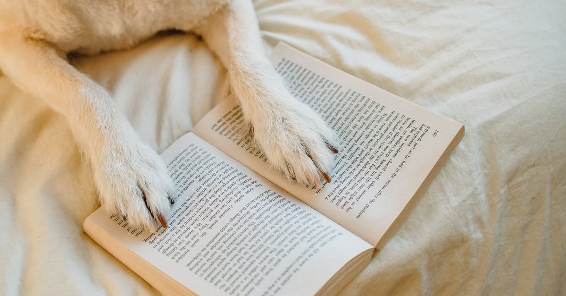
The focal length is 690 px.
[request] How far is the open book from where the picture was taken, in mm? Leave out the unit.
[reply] 499
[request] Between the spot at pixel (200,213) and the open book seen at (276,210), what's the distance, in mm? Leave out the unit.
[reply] 56
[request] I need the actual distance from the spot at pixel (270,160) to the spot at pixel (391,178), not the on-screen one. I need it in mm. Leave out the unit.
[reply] 93
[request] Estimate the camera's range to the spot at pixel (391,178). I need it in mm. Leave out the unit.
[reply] 514
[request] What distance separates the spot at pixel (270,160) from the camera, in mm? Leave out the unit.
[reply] 532
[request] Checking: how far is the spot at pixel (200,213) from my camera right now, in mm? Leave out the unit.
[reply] 504
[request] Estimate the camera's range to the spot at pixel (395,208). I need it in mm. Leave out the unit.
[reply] 497
